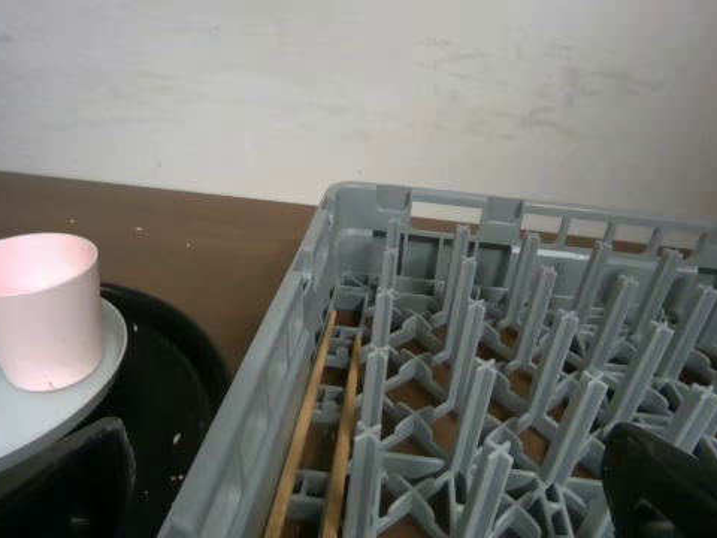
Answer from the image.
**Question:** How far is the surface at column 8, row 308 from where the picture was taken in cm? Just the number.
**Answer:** 26.6

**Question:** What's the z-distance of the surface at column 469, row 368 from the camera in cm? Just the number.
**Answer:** 31.5

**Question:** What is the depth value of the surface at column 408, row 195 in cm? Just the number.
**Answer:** 42.1

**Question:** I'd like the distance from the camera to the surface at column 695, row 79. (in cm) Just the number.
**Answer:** 50.6

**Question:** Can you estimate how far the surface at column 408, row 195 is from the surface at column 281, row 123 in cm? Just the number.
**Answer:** 24.3

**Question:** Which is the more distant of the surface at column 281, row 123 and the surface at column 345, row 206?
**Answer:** surface at column 281, row 123

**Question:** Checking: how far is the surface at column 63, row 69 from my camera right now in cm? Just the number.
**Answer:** 59.0

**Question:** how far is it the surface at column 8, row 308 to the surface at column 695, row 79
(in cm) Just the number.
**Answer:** 64.0

